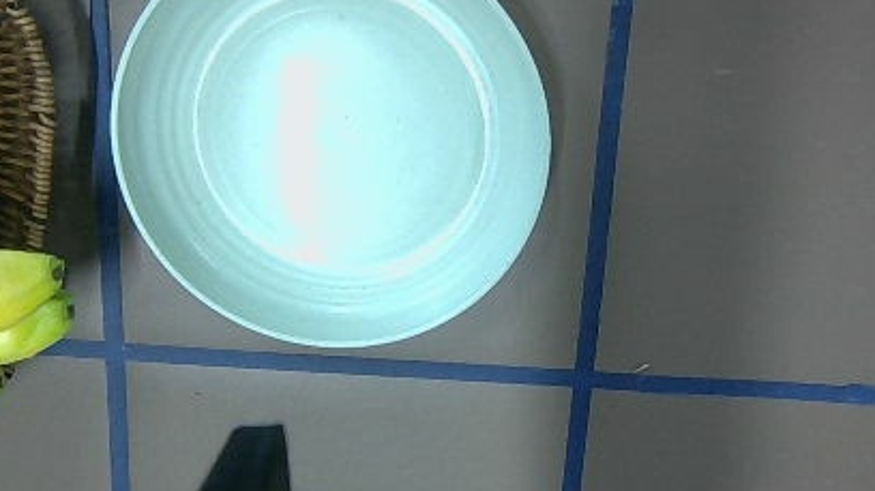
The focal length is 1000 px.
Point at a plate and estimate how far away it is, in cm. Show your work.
Location: (331, 127)
Endpoints: (112, 132), (547, 132)
Apparent span = 547 - 112 = 435 px
Physical span ≈ 19.6 cm
Distance from the camera = focal length · physical span / apparent span = 1000 · 19.6 / 435 = 45.1 cm
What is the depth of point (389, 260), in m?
0.485
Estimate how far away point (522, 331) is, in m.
0.507
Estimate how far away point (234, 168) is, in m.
0.472
